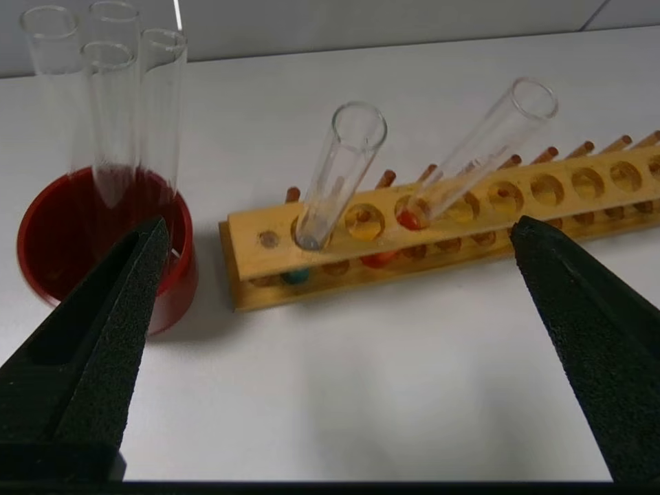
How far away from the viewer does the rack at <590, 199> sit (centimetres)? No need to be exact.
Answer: 29
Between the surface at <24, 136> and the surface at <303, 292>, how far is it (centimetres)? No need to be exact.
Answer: 25
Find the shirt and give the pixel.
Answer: Not in frame
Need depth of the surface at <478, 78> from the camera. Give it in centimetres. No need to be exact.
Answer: 44
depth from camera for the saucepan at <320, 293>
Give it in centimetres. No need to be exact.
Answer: Not in frame
